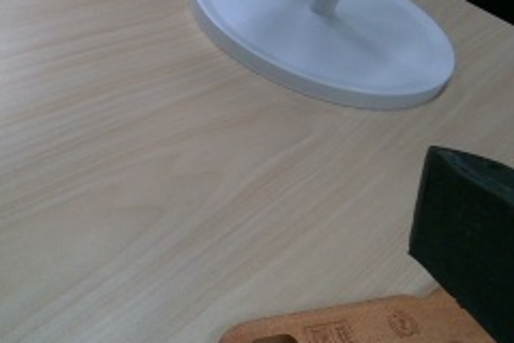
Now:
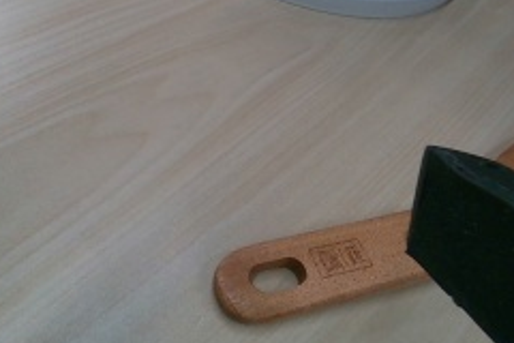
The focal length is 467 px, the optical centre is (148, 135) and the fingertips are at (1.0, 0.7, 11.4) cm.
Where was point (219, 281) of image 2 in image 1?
out of view
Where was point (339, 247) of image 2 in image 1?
[330, 327]
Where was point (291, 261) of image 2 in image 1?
[287, 338]
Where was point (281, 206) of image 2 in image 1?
[280, 285]
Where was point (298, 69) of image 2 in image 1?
[299, 154]
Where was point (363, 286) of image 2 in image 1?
out of view
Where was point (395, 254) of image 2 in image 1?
[380, 337]
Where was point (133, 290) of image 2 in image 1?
out of view
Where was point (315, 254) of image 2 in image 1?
[309, 332]
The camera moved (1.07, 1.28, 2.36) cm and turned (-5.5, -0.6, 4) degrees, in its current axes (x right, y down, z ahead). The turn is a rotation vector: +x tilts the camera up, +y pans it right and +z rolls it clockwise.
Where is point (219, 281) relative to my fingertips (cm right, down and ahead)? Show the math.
Same point in image 1: out of view, so can't triangulate
Depth by eye ~ 15.0 cm
Right of the camera = (x - centre x) * depth / focal length = (219 - 148) * 15.0 / 467 = 2.3 cm
Down from the camera = (y - centre y) * depth / focal length = (281 - 135) * 15.0 / 467 = 4.7 cm
From the fingertips = (right, down, depth) - fingertips = (2.3, 4.7, 15.0) - (1.0, 0.7, 11.4) = (1.3, 4.0, 3.6) cm
Between the fingers? no
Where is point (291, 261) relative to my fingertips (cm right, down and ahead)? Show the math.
Same point in image 1: (287, 338)
Lens distortion: small
With the camera's turn undone = (287, 338) rotated by (5.5, 0.6, -4) degrees = (299, 277)
Disparity in y = 277 - 261 = 16 px
Pixels from centre = 277 - 135 = 142 px
Depth = (focal length * move down - pixels from centre * move ahead) / disparity = (467 * 1.28 - 142 * 2.36) / 16 = (597.76 - 335.12) / 16 = 262.64 / 16 = 16.4 cm
Right of the camera = (x - centre x) * depth / focal length = (291 - 148) * 16.4 / 467 = 5.0 cm
Down from the camera = (y - centre y) * depth / focal length = (261 - 135) * 16.4 / 467 = 4.4 cm
From the fingertips = (right, down, depth) - fingertips = (5.0, 4.4, 16.4) - (1.0, 0.7, 11.4) = (4.0, 3.7, 5.0) cm
Between the fingers? no
